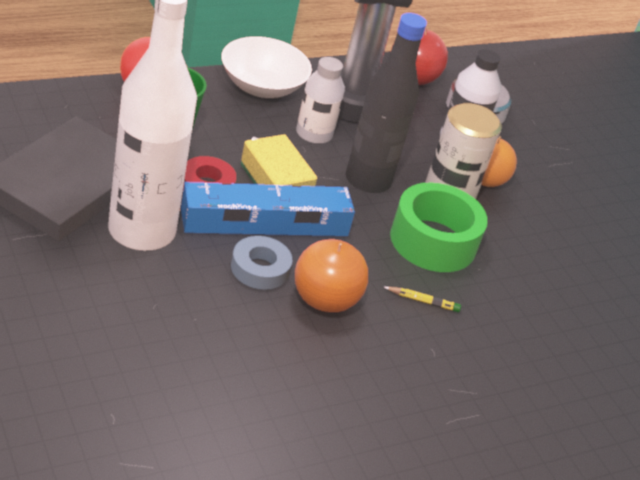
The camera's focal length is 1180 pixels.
### If you measured from the camera, would the bottle at (321, 102) or pixel (128, 149) be closer?
pixel (128, 149)

### I want to know how far the sponge at (276, 163) is from the camera. (Unit: feet)
4.6

### What depth would a depth sensor at the camera report for pixel (91, 182) in feet?
4.4

### Using depth, how far is the box at (266, 209) from the sponge at (276, 163) in feet?
0.3

### How far away does pixel (201, 199) sit from the point where this was shot in feet?
4.4

